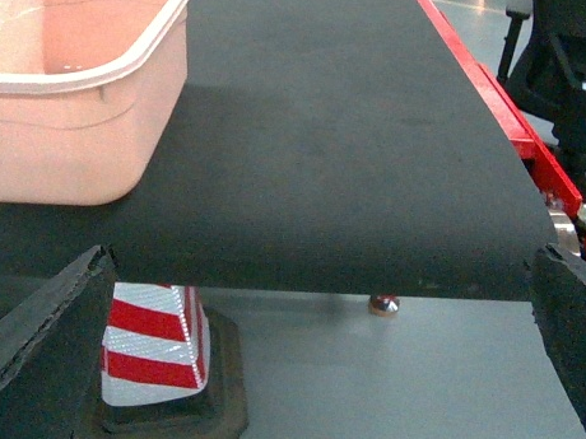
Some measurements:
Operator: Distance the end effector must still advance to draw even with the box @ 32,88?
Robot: 26.3 cm.
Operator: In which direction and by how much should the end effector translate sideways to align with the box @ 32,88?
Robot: 18.9 cm to the left.
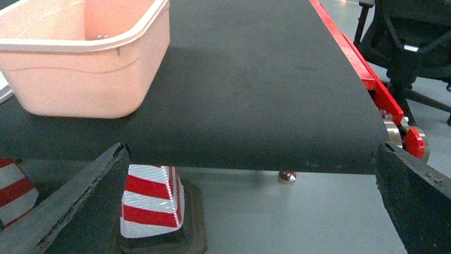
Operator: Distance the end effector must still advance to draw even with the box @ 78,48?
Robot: 26.2 cm.
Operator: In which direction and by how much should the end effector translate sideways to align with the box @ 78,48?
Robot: 18.9 cm to the left.
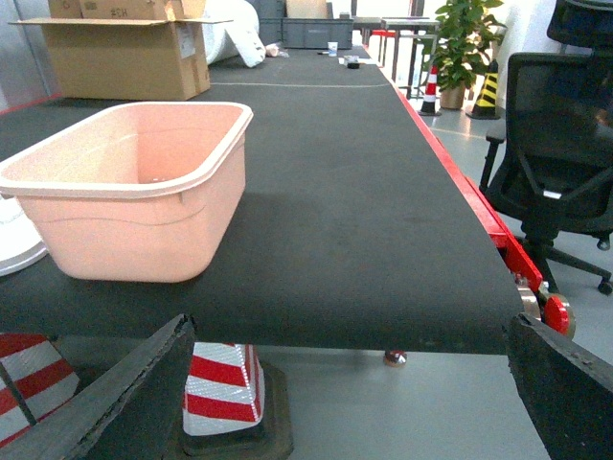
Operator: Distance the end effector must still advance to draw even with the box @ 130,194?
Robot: 26.3 cm.
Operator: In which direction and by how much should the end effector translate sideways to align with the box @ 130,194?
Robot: 19.0 cm to the left.
